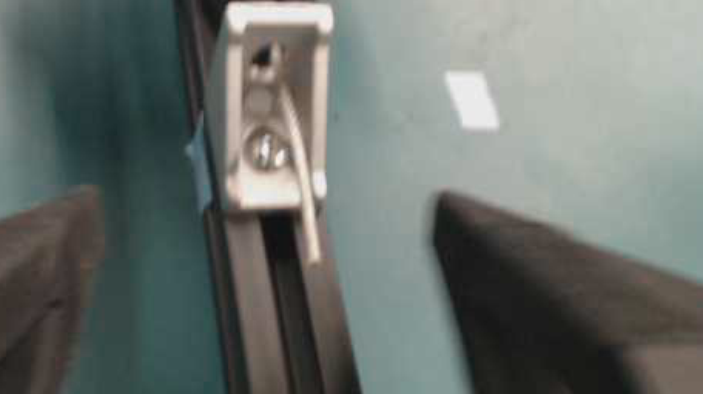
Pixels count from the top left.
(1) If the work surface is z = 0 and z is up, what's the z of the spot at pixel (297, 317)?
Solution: 3.3 cm
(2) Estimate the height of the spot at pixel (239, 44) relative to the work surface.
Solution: 6.0 cm
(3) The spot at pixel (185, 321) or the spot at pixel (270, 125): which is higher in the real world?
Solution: the spot at pixel (270, 125)
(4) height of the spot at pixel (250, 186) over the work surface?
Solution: 4.1 cm
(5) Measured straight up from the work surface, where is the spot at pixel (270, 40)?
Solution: 5.8 cm
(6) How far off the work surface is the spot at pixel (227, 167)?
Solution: 4.3 cm
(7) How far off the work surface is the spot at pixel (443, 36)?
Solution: 0.0 cm
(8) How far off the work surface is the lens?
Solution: 18.8 cm
